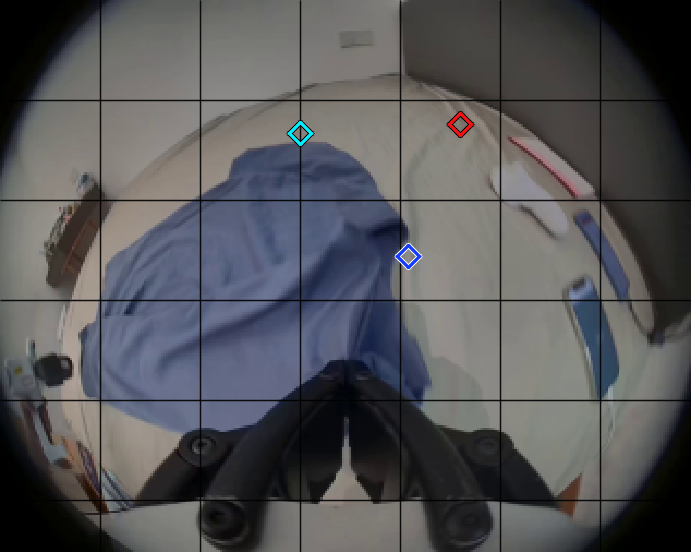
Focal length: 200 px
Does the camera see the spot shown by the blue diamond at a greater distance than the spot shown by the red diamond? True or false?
False.

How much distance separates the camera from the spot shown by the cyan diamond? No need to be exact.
Close to 38 centimetres.

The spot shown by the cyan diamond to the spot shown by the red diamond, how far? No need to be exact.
37 centimetres or so.

